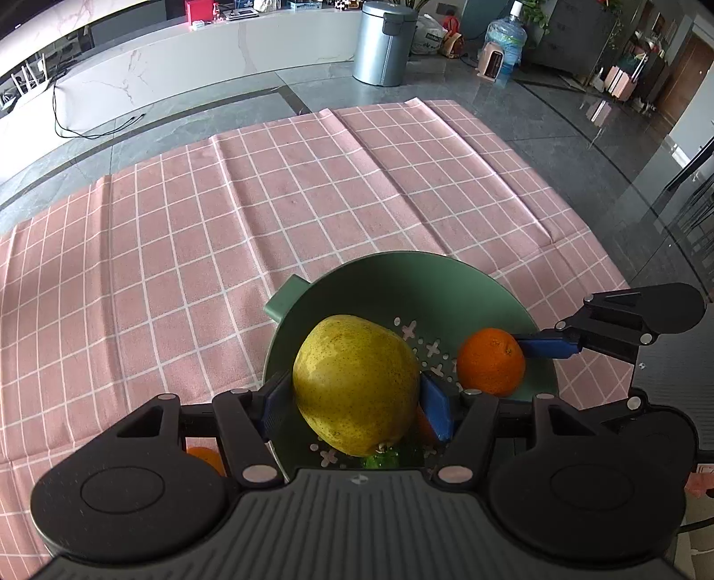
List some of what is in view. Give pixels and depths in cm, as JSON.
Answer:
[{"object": "pear", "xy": [357, 384], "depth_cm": 12.4}]

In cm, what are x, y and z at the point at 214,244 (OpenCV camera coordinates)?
(-14.4, -5.3, 30.9)

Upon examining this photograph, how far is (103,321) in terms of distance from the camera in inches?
9.85

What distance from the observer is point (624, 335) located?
135 millimetres

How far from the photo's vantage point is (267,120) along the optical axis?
107.1cm

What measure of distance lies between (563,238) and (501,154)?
0.566ft

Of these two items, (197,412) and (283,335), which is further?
(283,335)

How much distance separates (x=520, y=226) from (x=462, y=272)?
0.682 ft

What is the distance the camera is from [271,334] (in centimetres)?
27.0

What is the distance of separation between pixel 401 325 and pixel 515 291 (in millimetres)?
143

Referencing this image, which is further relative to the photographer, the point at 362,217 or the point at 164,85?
the point at 164,85

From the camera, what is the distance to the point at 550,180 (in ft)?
3.811

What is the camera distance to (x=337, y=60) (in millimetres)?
1401

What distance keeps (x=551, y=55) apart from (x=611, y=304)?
2.915 metres

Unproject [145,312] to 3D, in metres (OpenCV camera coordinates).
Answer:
(-0.198, 0.014, 0.264)

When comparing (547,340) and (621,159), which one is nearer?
(547,340)

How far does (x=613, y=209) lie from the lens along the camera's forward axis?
119.1cm

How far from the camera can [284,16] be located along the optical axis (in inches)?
41.91
